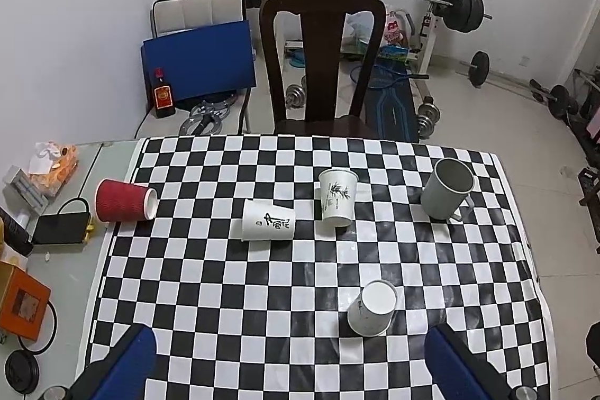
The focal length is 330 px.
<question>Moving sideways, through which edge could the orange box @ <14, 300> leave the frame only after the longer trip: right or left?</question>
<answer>right</answer>
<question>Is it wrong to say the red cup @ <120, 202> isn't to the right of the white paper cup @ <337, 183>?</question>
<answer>no</answer>
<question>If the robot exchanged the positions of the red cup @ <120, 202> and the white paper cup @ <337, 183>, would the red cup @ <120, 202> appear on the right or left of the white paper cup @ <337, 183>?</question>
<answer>right</answer>
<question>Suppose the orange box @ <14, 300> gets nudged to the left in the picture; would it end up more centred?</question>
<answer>no</answer>
